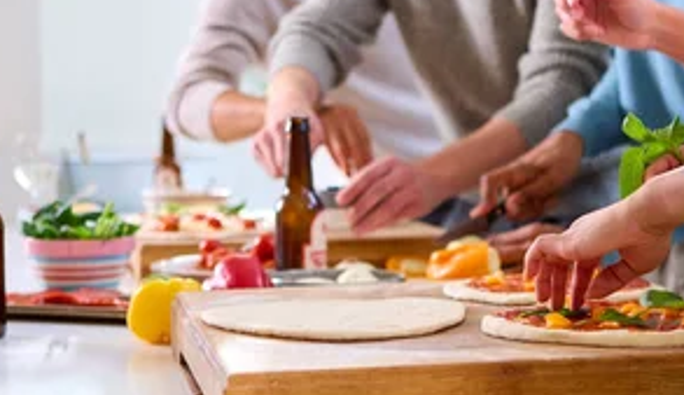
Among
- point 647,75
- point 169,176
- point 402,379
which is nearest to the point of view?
point 402,379

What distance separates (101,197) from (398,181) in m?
1.82

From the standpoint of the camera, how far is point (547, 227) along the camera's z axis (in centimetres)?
267

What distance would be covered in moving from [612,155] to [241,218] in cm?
72

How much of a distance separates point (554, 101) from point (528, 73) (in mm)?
86

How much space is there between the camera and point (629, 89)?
112 inches

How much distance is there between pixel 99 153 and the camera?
4.80m

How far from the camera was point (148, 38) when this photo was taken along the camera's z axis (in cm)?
500

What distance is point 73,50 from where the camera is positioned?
16.0 feet

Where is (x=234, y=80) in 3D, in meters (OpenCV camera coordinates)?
(-0.28, -0.30, 4.14)

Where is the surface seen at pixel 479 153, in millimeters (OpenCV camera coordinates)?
(255, -82, 2965)

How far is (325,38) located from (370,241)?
693 millimetres

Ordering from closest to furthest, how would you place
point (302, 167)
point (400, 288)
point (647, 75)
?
point (400, 288), point (302, 167), point (647, 75)

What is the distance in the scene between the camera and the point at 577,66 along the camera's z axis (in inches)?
121

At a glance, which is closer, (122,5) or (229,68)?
(229,68)

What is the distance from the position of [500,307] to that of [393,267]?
0.86 meters

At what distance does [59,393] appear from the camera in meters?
1.65

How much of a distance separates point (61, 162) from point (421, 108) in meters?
1.03

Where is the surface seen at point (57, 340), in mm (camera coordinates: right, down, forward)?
(-355, 178, 2011)

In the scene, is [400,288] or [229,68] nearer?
[400,288]

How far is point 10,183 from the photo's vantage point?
4338 mm

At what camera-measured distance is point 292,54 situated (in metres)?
3.32

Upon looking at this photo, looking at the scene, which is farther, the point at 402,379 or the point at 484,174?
the point at 484,174
